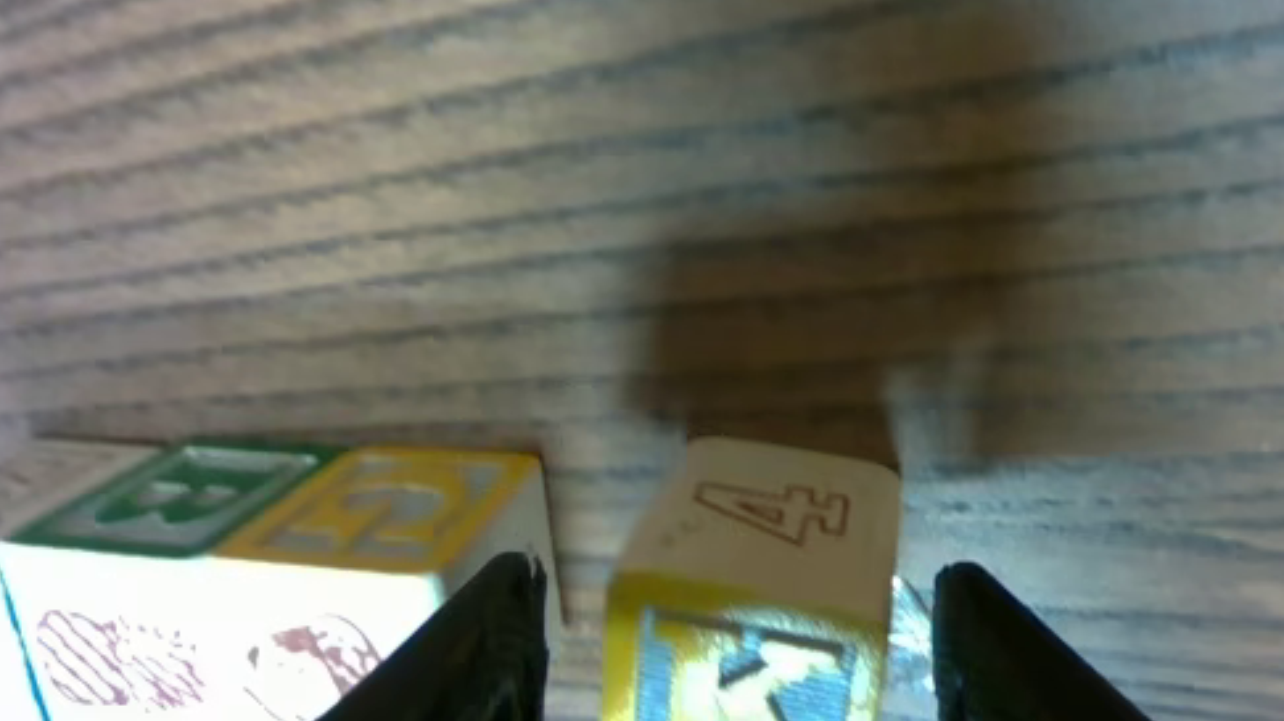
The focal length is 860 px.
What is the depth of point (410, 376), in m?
0.122
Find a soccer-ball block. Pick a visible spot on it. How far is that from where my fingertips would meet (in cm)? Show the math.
Where the fingertips would meet: at (761, 604), depth ~ 9.5 cm
Soccer-ball block: at (746, 651), depth ~ 8.8 cm
Forward = object depth - fingertip depth = 8.8 - 9.5 = -0.7 cm
Right of the fingertips ~ -0.2 cm
Down from the fingertips ~ 0.2 cm
Distance = sqrt(forward**2 + right**2 + down**2) = sqrt((-0.7)**2 + (-0.2)**2 + 0.2**2) = 0.8 cm
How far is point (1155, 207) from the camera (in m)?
0.097
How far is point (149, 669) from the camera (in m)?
0.106
